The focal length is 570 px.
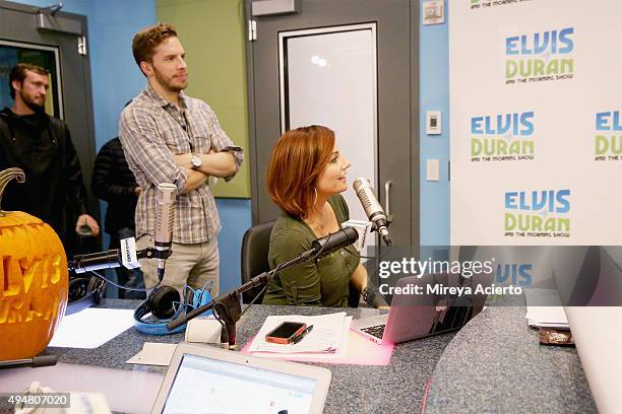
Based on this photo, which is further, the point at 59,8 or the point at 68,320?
the point at 59,8

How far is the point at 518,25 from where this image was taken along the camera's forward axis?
272 cm

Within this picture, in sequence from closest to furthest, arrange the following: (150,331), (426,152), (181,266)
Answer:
(150,331)
(181,266)
(426,152)

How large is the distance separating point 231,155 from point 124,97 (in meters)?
1.30

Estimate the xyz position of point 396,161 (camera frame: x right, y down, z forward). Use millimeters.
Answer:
(463, -244, 3088)

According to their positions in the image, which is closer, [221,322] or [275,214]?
[221,322]

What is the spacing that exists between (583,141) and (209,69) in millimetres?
2057

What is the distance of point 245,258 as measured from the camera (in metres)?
2.16

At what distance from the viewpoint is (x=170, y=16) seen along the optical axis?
3.41 metres

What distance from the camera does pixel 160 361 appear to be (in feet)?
4.41

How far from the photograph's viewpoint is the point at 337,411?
1.08 meters

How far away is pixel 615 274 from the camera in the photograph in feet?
4.51

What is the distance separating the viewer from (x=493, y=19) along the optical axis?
8.98 feet

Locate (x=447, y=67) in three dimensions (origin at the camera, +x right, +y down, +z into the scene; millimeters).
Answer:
(693, -708, 2902)

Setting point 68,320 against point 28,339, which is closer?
point 28,339

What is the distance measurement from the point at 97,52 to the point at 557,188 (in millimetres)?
2826

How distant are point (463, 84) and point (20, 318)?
7.36ft

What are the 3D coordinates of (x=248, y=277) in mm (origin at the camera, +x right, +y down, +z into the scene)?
(-233, 263, 2137)

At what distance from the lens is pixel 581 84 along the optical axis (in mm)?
2660

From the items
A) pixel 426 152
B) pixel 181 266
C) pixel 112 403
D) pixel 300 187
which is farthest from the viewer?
pixel 426 152

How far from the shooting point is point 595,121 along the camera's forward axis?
8.72 ft

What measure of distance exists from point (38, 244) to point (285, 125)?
2142 millimetres

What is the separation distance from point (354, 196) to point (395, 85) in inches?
26.5
